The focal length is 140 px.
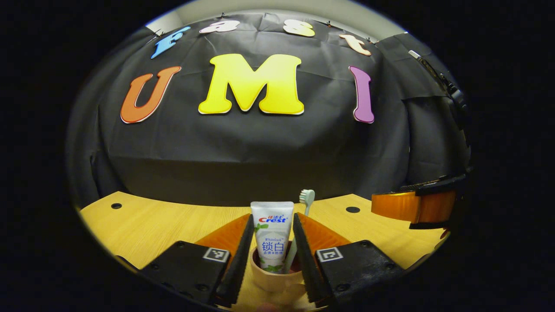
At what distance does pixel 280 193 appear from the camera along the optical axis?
0.419 meters

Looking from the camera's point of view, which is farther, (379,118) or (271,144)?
(379,118)

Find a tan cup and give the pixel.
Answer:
[271,281]

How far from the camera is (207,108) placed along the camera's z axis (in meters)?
0.355

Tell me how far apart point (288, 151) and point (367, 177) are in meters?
0.425

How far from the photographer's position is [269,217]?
126mm

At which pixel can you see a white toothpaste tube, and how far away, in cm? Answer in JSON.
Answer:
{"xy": [272, 236], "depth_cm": 12.6}

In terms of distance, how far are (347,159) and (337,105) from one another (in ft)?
0.780

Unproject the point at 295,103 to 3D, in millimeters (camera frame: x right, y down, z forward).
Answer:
(61, -203, 416)

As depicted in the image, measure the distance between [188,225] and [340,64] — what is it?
2.848 ft

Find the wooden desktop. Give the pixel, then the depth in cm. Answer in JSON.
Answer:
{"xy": [174, 221], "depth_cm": 23.7}

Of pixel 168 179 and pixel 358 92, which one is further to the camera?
pixel 358 92

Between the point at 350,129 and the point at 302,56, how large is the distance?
396mm

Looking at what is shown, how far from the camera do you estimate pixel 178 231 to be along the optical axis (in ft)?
0.669

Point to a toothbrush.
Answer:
(307, 196)

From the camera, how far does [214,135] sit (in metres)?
0.360

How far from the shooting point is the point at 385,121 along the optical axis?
1.695 ft

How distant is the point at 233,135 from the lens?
1.224 ft

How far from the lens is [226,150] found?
0.368 metres

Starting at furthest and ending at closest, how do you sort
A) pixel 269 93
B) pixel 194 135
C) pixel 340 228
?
pixel 269 93
pixel 194 135
pixel 340 228

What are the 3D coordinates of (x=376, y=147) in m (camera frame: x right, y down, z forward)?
(0.470, -0.057, 0.528)
